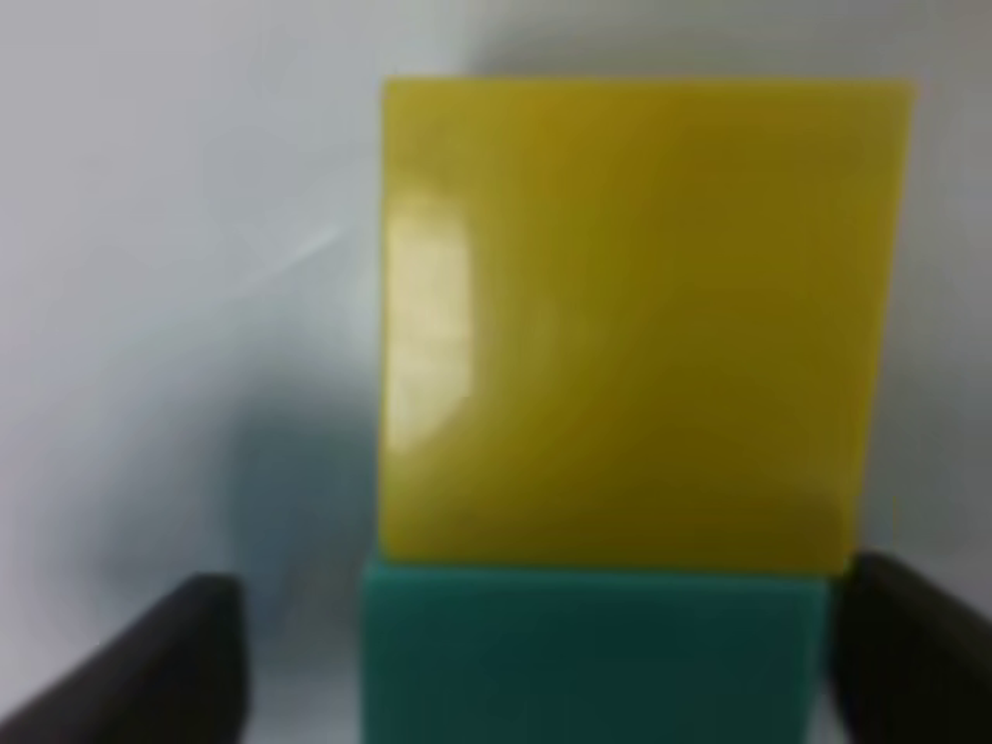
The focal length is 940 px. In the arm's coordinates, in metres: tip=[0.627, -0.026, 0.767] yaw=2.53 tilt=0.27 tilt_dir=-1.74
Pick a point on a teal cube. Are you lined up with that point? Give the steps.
Teal cube: pixel (589, 651)
Spot straight below the gripper: (518, 608)
Gap right in the picture: about 0.008 m
Gap up in the picture: about 0.004 m
Picture right, in the arm's axes = (cos(yaw), sin(yaw)) = (cos(2.53), sin(2.53)) = (-0.819, 0.574)
Picture up, in the arm's axes = (-sin(yaw), cos(yaw)) = (-0.574, -0.819)
Move = gap right * picture right + gap up * picture up = 0.008 * (-0.819, 0.574) + 0.004 * (-0.574, -0.819) = (-0.009, 0.001) m
Target = tip + move = (0.627, -0.026) + (-0.009, 0.001) = (0.618, -0.025) m
Distance to move = sqrt((-0.009)^2 + 0.001^2) = 0.009 m
Lined up (within 0.02 m)? 0.009 < 0.02, so yes
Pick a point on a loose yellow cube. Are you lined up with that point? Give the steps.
Loose yellow cube: pixel (636, 326)
Spot straight below the gripper: (518, 608)
Gap right in the picture: about 0.012 m
Gap up in the picture: about 0.038 m
Picture right, in the arm's axes = (cos(yaw), sin(yaw)) = (cos(2.53), sin(2.53)) = (-0.819, 0.574)
Picture up, in the arm's axes = (-sin(yaw), cos(yaw)) = (-0.574, -0.819)
Move = gap right * picture right + gap up * picture up = 0.012 * (-0.819, 0.574) + 0.038 * (-0.574, -0.819) = (-0.032, -0.024) m
Target = tip + move = (0.627, -0.026) + (-0.032, -0.024) = (0.595, -0.050) m
Distance to move = sqrt((-0.032)^2 + (-0.024)^2) = 0.040 m
Lined up (within 0.02 m)? 0.040 >= 0.02, so no
